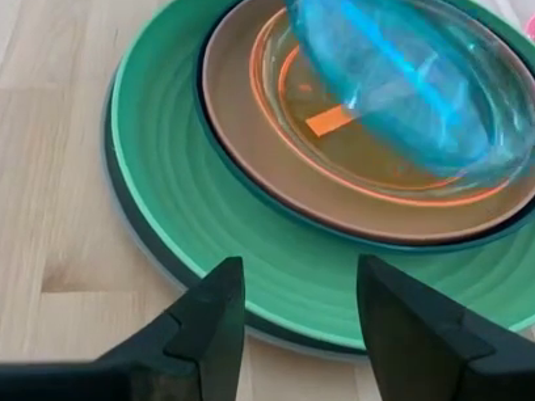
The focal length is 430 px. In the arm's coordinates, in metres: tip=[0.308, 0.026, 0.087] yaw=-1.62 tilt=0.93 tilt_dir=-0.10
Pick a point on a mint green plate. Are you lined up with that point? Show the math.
Mint green plate: pixel (192, 240)
Where the gripper would land if lowered vertically: (265, 371)
Gap right in the picture ≈ -0.034 m
Gap up in the picture ≈ 0.047 m
Picture right, in the arm's axes = (cos(yaw), sin(yaw)) = (cos(-1.62), sin(-1.62)) = (-0.049, -0.999)
Picture up, in the arm's axes = (-sin(yaw), cos(yaw)) = (0.999, -0.049)
Move = gap right · picture right + gap up · picture up = -0.034 · (-0.049, -0.999) + 0.047 · (0.999, -0.049) = (0.049, 0.032) m
New position = tip + move = (0.308, 0.026) + (0.049, 0.032) = (0.357, 0.058) m
Length of the move = √(0.049² + 0.032²) = 0.059 m
Lined up (within 0.02 m)? 0.059 ≥ 0.02, so no
